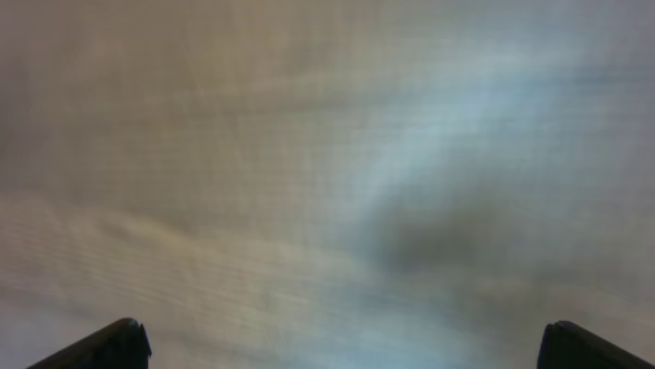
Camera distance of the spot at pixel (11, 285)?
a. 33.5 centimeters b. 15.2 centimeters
a
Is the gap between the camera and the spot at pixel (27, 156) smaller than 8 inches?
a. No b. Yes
a
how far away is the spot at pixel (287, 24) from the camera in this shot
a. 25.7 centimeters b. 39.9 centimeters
a
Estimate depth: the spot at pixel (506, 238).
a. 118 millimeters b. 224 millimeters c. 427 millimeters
b
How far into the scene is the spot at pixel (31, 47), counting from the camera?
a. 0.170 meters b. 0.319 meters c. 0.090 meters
b
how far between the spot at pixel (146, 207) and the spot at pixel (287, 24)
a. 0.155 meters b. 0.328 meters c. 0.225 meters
a
